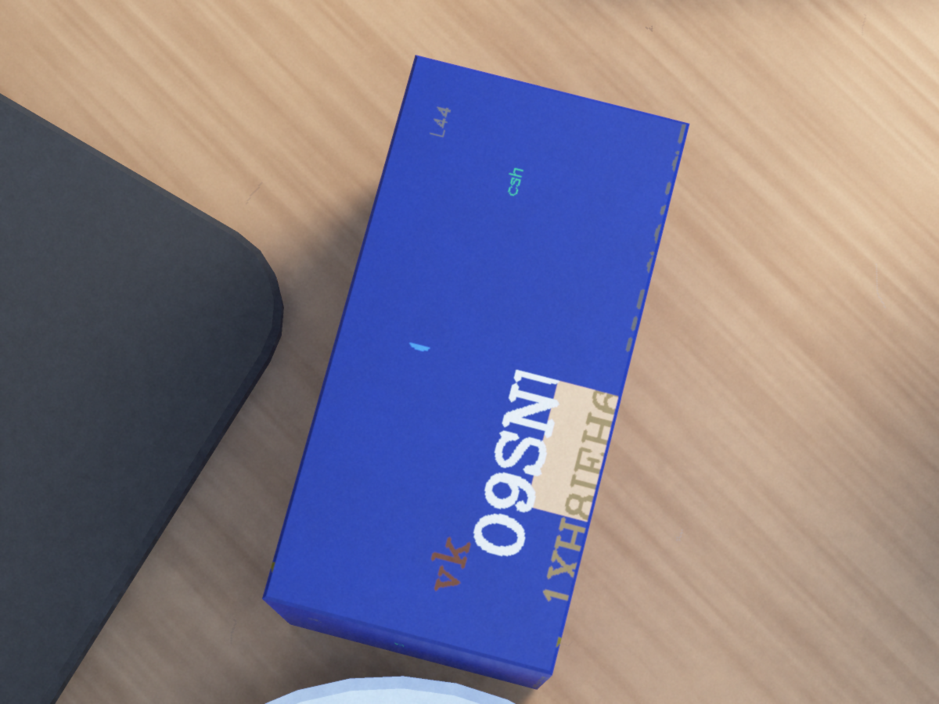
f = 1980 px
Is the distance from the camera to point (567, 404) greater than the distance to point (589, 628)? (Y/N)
N.
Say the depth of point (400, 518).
17.7 inches.
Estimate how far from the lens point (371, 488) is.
17.8 inches.
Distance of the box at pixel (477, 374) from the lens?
18.0 inches.
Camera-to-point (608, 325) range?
18.1 inches.
